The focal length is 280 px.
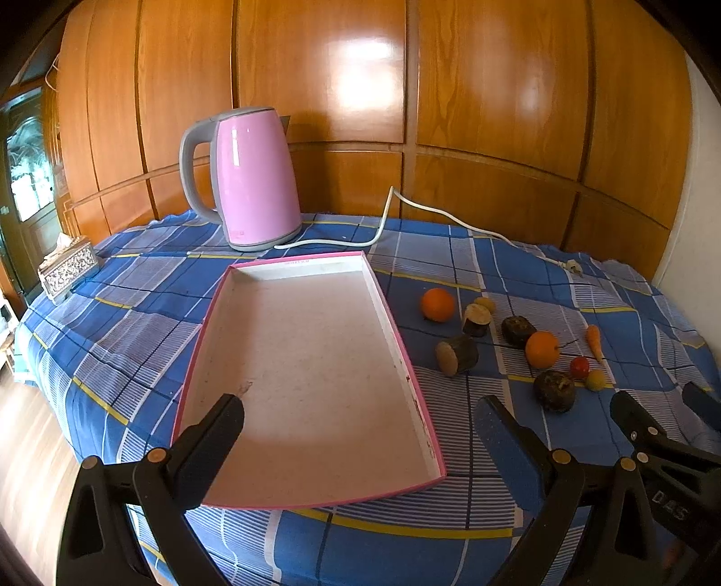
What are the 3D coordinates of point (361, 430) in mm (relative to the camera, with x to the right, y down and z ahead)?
(3, 90, 201)

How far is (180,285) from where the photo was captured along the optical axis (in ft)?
1.226

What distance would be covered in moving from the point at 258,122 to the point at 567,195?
61.1 cm

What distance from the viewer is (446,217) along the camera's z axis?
518mm

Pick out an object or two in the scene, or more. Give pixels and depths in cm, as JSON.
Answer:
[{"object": "kettle", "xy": [254, 178], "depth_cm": 37.2}, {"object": "bare pink tray", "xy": [407, 373], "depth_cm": 21.7}]

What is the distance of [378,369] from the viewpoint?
248 millimetres

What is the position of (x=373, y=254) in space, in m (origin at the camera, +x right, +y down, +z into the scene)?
(0.024, -0.091, 0.422)

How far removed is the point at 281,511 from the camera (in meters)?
0.151

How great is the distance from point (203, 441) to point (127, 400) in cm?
23.9

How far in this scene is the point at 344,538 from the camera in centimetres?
13.9

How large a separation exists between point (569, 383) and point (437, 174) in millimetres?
449

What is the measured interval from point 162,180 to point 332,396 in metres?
0.819

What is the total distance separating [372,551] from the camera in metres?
0.131

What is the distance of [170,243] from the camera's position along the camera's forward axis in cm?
51.2

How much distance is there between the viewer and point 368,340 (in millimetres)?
277

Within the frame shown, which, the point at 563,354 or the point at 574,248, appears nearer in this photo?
the point at 563,354

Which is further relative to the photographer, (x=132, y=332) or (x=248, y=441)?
(x=132, y=332)

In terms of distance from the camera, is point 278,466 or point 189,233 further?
point 189,233
